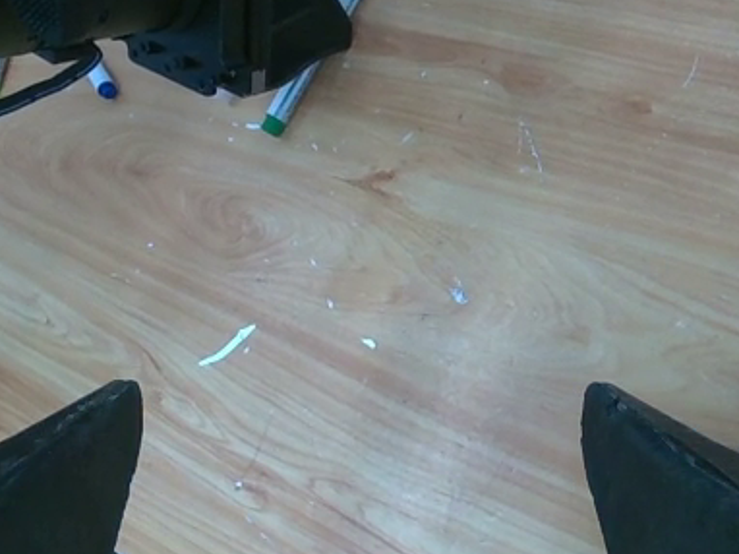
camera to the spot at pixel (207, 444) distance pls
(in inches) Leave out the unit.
13.3
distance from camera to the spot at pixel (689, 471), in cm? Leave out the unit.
9.9
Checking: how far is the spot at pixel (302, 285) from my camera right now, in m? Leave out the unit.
0.335
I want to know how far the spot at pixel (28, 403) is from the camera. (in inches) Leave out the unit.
15.4
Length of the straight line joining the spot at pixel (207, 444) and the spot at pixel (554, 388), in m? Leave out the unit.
0.158
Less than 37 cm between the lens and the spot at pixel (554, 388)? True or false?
True.
